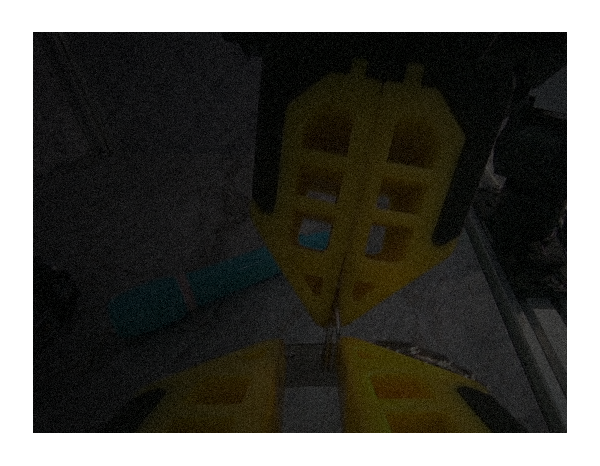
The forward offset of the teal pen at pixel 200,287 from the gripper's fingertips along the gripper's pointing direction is 0.187 m.
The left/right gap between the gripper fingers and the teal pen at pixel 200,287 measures 0.102 m left.
